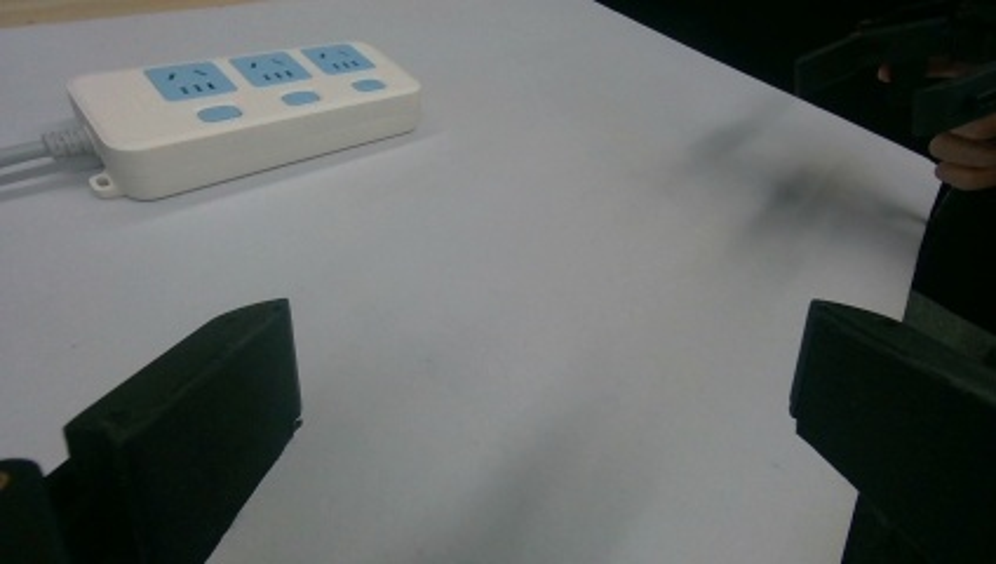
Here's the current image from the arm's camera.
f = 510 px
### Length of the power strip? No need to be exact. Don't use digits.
sixteen centimetres

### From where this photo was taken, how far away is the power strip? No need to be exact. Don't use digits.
twenty-four centimetres

